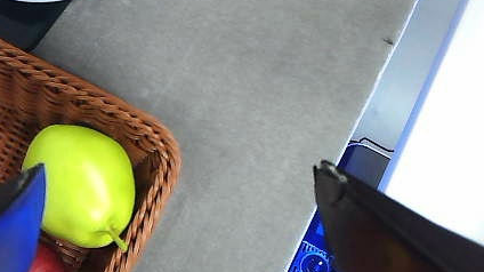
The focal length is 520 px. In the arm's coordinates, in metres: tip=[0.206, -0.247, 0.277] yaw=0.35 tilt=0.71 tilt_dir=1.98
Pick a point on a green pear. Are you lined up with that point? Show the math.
Green pear: pixel (88, 170)
Where the gripper would land if lowered vertically: (199, 237)
Offset right in the picture ≈ -0.066 m
Offset up in the picture ≈ 0.034 m
Picture right, in the arm's axes = (cos(yaw), sin(yaw)) = (cos(0.35), sin(0.35)) = (0.939, 0.343)
Picture up, in the arm's axes = (-sin(yaw), cos(yaw)) = (-0.343, 0.939)
Move = offset right * picture right + offset up * picture up = -0.066 * (0.939, 0.343) + 0.034 * (-0.343, 0.939) = (-0.074, 0.009) m
New position = tip + move = (0.206, -0.247) + (-0.074, 0.009) = (0.132, -0.238) m
Distance to move = sqrt((-0.074)^2 + 0.009^2) = 0.075 m
Lined up (within 0.02 m)? 0.075 >= 0.02, so no
